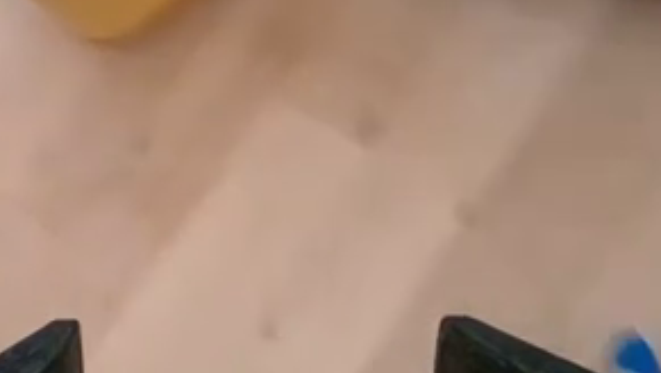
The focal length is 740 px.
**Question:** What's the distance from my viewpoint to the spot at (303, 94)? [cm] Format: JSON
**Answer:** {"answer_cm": 31.4}

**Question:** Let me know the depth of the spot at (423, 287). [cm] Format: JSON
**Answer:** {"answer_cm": 27.5}

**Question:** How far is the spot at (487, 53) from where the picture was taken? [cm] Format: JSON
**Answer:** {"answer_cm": 30.7}

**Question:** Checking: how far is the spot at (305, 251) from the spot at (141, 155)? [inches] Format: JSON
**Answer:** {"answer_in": 3.4}

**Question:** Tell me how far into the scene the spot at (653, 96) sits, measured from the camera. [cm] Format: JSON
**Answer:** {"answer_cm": 28.8}

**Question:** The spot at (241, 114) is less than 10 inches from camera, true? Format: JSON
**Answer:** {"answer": false}

